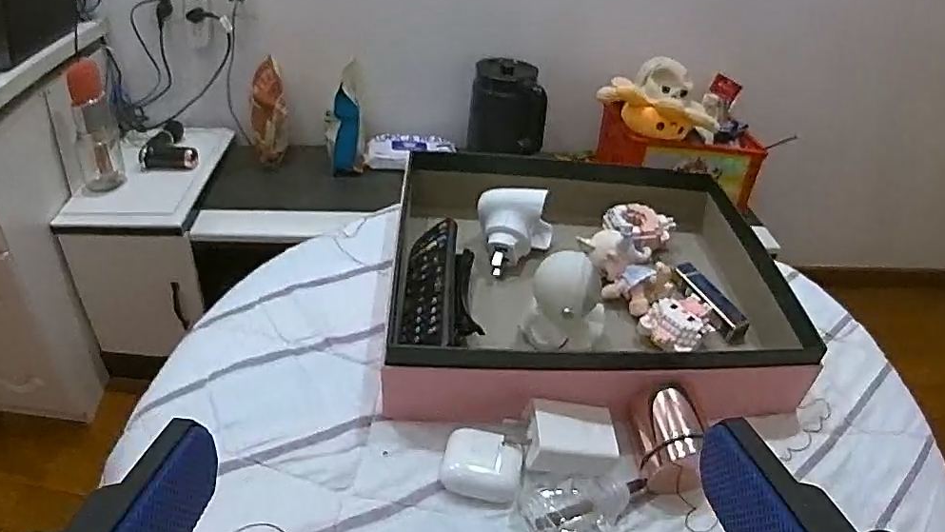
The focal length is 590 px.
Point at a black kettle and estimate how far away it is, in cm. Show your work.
Pixel: (508, 105)
Opposite edges: (470, 102), (547, 110)
Size in pixels = √((547 - 470)² + (110 - 102)²) = 77 px
Actual size ≈ 15.6 cm
Depth = focal length · actual size / size in pixels = 590 · 15.6 / 77 = 119.5 cm
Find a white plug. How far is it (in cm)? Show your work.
Pixel: (511, 219)
Opposite edges: (511, 188), (519, 264)
Size in pixels = √((519 - 511)² + (264 - 188)²) = 76 px
Actual size ≈ 5.9 cm
Depth = focal length · actual size / size in pixels = 590 · 5.9 / 76 = 45.8 cm
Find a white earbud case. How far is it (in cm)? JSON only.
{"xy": [482, 463], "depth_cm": 29.5}
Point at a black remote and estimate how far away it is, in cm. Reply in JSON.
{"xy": [427, 281], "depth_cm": 40.0}
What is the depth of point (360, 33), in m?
1.17
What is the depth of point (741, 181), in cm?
114.4
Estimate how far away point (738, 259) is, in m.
0.44
